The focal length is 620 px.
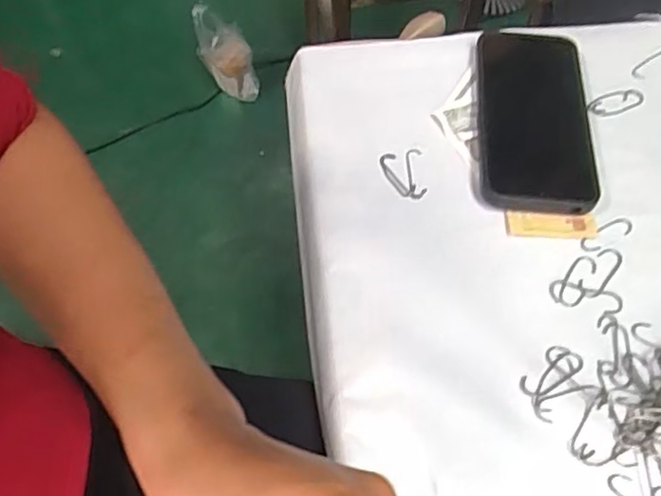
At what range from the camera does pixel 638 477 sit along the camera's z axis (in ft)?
1.11

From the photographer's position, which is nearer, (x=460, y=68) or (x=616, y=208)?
(x=616, y=208)

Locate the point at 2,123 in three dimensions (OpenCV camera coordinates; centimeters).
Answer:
(-15.1, -5.8, 29.0)

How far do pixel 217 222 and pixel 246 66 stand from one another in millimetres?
395

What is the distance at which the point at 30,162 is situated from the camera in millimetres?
291

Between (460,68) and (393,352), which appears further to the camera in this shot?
(460,68)

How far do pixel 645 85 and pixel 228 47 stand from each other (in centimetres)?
119.9

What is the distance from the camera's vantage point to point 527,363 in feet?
1.22

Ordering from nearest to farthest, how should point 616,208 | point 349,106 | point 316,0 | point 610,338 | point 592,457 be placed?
point 592,457, point 610,338, point 616,208, point 349,106, point 316,0

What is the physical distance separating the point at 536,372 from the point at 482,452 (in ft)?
0.19

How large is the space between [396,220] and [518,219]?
3.32 inches

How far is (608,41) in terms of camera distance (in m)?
0.53

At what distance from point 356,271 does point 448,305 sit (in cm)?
6.4

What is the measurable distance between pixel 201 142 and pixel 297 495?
1.48m

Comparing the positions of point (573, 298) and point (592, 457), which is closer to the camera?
point (592, 457)

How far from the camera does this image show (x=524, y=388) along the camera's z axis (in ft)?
1.19

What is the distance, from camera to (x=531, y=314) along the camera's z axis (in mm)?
390

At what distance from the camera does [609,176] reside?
44.7 cm

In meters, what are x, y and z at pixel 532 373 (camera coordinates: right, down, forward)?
(0.121, 0.075, 0.367)

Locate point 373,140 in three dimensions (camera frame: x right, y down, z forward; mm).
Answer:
(33, -82, 470)

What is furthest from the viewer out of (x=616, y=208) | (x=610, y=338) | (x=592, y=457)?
(x=616, y=208)

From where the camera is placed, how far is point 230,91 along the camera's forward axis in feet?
5.32

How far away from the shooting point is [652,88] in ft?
1.65
